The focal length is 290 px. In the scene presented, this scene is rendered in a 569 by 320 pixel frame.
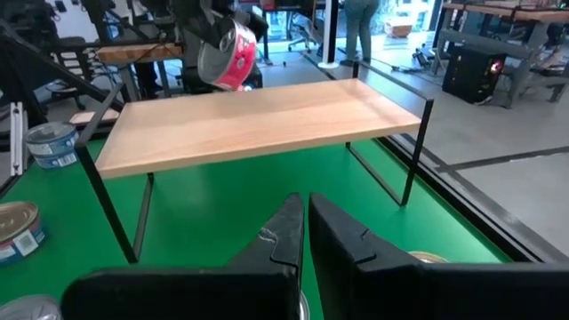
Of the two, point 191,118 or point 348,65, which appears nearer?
point 191,118

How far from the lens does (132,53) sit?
1480 millimetres

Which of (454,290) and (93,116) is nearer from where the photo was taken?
(454,290)

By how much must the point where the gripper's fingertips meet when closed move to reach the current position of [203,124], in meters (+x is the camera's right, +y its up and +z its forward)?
(-0.114, 0.060, 0.272)

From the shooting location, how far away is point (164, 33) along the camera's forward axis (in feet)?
5.174

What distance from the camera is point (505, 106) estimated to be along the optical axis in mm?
2547

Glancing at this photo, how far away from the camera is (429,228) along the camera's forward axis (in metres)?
0.406

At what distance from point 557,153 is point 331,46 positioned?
8.013 ft

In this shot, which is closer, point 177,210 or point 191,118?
point 191,118

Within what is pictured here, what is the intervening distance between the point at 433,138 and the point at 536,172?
62.8 centimetres

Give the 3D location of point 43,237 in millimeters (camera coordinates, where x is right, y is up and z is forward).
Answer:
(-347, -121, 411)

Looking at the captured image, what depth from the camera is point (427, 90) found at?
2892 mm

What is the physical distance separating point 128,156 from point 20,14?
1.719 meters

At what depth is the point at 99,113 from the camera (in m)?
0.336

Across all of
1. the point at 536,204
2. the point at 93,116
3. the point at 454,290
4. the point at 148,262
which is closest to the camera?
the point at 454,290

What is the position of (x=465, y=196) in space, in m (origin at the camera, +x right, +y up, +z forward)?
(0.286, -0.065, 0.439)

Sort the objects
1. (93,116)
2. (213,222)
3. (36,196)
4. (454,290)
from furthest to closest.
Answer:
(36,196), (213,222), (93,116), (454,290)

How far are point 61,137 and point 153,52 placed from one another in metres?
1.097

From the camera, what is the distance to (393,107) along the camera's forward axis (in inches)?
16.10

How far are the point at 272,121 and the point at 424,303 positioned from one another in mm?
356

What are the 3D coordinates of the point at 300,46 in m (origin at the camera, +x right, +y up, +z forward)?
(0.269, 1.469, 3.863)

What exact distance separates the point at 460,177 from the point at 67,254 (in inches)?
76.29

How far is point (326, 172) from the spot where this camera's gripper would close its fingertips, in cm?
41.8

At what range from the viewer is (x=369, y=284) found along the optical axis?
0.050 metres

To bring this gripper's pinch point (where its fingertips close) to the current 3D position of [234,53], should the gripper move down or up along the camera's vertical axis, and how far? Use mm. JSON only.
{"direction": "up", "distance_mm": 137}

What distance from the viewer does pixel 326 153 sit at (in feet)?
1.873

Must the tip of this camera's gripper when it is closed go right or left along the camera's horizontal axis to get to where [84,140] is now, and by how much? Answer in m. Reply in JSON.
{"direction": "left", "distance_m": 0.209}
